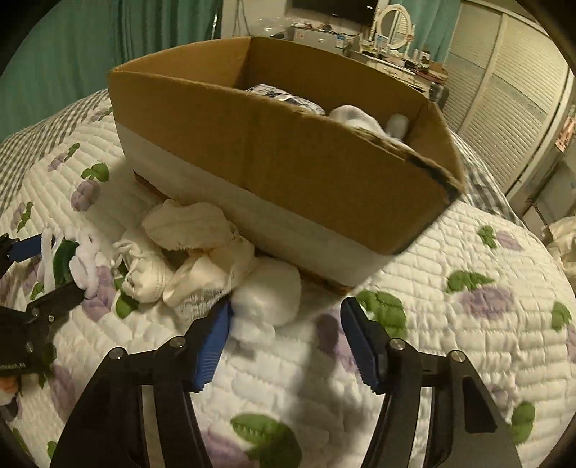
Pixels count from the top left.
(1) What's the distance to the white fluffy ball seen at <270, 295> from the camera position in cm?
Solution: 10.3 centimeters
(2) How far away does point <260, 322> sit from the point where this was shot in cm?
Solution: 10.0 centimeters
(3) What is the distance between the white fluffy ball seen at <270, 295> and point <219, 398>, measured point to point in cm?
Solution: 6.2 centimeters
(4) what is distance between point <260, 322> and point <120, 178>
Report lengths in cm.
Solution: 19.5 centimeters
